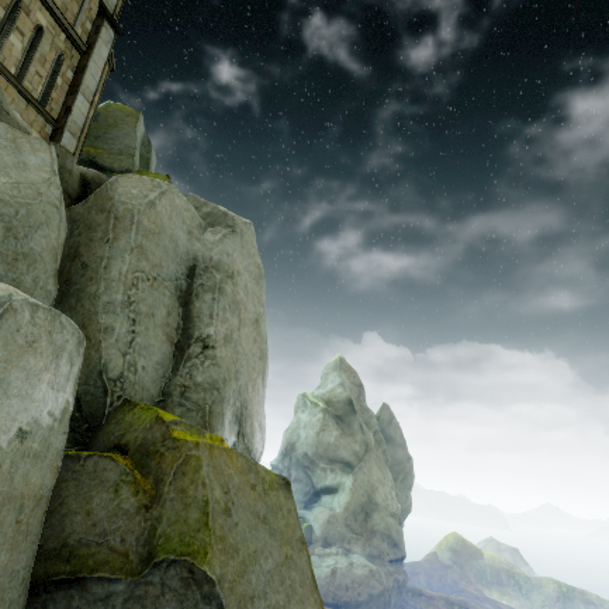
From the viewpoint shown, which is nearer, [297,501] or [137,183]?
[137,183]

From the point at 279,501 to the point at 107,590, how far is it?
11.8 feet

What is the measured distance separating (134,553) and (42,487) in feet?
5.94

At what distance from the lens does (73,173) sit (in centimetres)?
1180

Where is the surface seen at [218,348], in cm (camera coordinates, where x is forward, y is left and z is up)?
(1274, 247, -124)

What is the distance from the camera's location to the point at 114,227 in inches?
423

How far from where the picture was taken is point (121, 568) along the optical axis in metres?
6.59

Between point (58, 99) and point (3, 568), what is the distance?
1515 cm

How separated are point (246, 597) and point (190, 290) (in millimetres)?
7937

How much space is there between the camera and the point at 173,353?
11964 millimetres

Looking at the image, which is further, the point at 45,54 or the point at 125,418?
the point at 45,54

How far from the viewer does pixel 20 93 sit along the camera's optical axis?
13.6 m

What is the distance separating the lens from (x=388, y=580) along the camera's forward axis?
45391 millimetres

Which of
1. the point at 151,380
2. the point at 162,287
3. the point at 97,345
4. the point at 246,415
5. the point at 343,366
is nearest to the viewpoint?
the point at 97,345

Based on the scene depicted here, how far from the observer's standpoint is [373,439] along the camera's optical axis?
5873cm

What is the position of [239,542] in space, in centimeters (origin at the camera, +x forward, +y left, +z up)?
(763, 111, -401)

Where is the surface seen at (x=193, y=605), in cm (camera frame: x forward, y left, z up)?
(664, 165, -444)

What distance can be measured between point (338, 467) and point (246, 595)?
51.1 metres

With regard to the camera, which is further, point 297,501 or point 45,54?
point 297,501

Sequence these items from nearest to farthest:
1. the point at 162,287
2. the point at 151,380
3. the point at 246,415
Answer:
1. the point at 151,380
2. the point at 162,287
3. the point at 246,415

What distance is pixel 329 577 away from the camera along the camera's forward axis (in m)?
43.3

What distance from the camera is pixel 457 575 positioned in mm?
65591

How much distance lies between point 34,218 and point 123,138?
12.9 m
